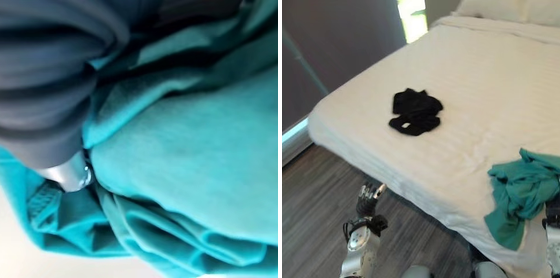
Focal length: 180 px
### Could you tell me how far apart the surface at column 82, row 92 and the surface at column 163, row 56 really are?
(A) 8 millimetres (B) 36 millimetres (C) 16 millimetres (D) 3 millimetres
B

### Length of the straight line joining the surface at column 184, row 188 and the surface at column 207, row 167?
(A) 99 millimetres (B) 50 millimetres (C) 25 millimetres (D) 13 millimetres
D

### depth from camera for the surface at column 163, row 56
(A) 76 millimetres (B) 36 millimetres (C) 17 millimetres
A

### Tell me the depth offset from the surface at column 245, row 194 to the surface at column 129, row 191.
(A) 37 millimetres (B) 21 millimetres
B

